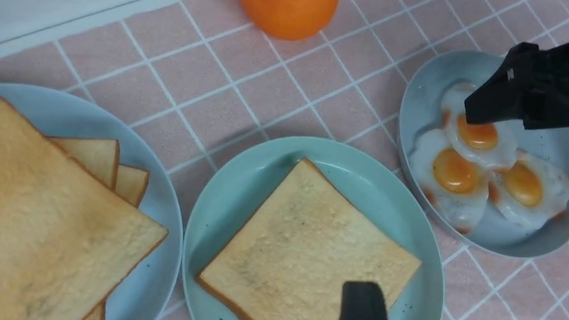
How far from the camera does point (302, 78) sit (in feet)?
1.58

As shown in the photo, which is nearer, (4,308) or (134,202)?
(4,308)

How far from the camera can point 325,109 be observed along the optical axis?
0.47 meters

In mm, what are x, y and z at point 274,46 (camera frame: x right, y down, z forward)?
(-8, -95, 485)

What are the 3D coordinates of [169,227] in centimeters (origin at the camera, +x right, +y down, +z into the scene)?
(-7.1, 4.2, 35.9)

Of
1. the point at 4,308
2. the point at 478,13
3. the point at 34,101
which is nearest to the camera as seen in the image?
the point at 4,308

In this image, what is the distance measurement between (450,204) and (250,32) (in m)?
0.22

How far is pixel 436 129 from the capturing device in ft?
1.61

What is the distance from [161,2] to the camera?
454 mm

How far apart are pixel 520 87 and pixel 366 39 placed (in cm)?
18.2

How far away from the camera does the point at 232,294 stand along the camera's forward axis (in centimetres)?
33.9

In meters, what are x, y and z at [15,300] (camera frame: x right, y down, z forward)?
(-0.129, 0.067, 0.278)

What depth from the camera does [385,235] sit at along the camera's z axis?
0.39 metres

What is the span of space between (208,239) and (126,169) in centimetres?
7.2

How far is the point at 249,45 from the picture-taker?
47.6 cm

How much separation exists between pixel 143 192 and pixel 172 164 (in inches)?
1.90

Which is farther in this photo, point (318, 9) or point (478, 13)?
point (478, 13)

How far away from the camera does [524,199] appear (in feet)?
1.55

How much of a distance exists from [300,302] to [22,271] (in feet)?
0.51

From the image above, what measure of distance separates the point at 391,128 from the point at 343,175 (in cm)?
7.9

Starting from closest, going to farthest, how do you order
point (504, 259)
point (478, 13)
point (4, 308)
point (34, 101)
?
point (4, 308), point (34, 101), point (504, 259), point (478, 13)

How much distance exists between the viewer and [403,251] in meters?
0.39

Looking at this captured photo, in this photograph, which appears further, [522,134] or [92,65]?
[522,134]
